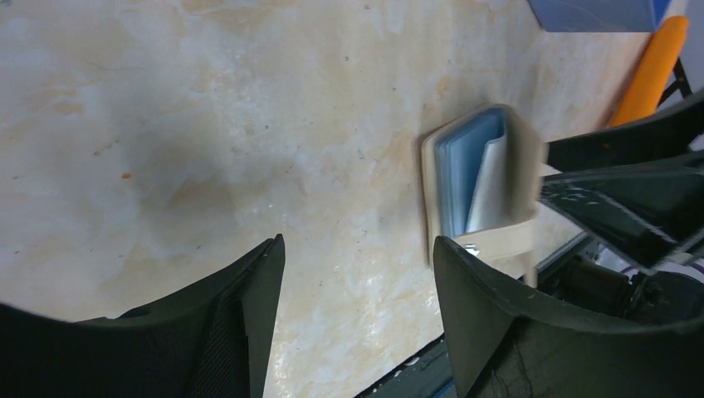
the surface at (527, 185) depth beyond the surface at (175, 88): 10.0 cm
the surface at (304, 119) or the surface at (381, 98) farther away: The surface at (381, 98)
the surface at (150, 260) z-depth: 14.0 cm
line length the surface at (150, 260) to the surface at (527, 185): 21.2 cm
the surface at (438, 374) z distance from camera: 32.7 cm
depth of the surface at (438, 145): 22.2 cm
